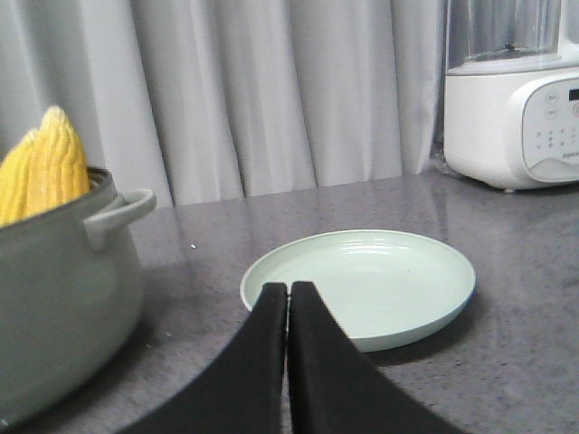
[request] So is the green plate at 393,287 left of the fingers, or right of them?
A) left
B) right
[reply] B)
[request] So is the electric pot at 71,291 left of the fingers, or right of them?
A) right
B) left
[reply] B)
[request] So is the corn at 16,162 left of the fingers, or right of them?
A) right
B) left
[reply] B)
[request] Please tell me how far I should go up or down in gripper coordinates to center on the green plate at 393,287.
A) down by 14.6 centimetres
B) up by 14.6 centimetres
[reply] A)
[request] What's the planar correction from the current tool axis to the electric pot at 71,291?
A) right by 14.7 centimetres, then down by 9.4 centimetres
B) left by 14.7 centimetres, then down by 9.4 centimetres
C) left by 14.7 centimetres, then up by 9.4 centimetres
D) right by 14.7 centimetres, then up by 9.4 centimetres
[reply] B)
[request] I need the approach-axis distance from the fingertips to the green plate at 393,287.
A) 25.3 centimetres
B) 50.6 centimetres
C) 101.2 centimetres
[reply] A)
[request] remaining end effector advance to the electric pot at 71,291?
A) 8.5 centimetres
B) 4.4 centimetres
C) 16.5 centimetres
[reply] C)
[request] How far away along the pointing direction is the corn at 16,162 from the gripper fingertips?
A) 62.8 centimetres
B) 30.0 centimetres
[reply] B)
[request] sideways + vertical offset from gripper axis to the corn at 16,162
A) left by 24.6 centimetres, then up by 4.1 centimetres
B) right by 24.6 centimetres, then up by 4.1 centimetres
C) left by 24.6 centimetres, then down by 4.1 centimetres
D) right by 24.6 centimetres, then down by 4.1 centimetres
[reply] C)
